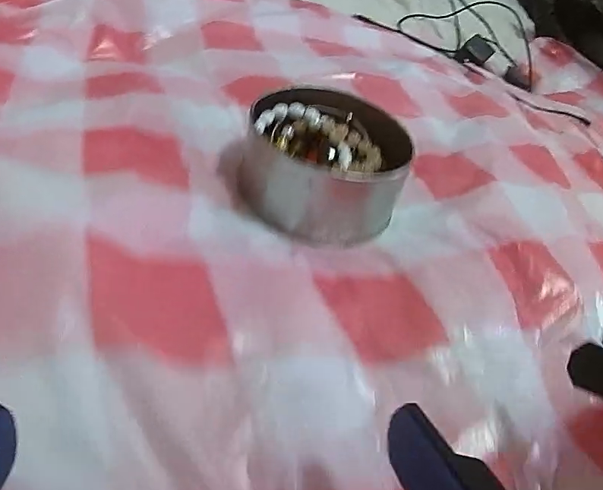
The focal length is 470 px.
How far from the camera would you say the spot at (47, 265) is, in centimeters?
15.0 centimeters

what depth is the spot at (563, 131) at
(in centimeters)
46.9 centimeters

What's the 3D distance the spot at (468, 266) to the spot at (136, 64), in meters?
0.311 meters

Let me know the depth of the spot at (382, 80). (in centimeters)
41.4 centimeters

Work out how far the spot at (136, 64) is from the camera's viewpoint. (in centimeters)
37.0 centimeters

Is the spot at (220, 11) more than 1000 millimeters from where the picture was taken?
No

